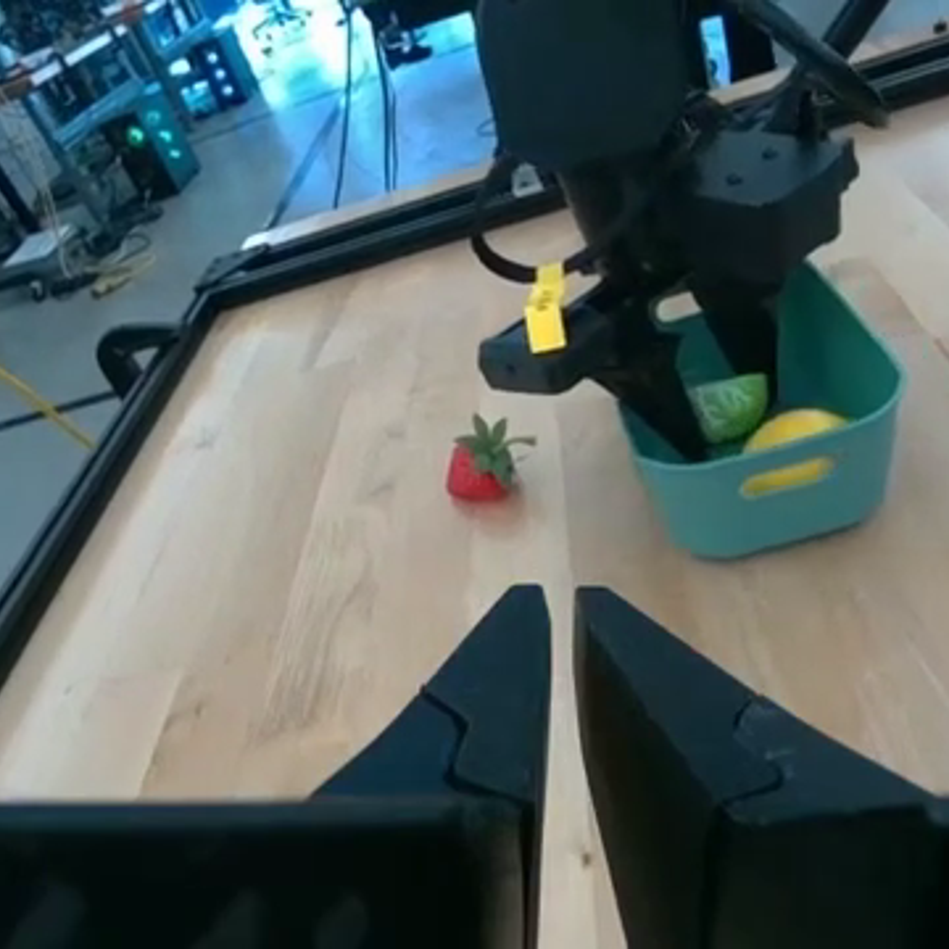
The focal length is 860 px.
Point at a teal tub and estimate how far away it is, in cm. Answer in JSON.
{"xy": [728, 517], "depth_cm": 31.7}
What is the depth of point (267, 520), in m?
0.474
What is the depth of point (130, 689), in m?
0.402
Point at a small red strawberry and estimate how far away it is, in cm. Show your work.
Position in the image: (483, 462)
Endpoints: (466, 499), (505, 422)
Size in pixels = sqrt((505 - 466)^2 + (499 - 422)^2) = 86 px
Actual size ≈ 4.3 cm
Distance = focal length * actual size / size in pixels = 860 * 4.3 / 86 = 43.0 cm
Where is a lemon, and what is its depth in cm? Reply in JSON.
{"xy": [781, 478], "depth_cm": 30.7}
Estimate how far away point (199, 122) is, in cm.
527.7
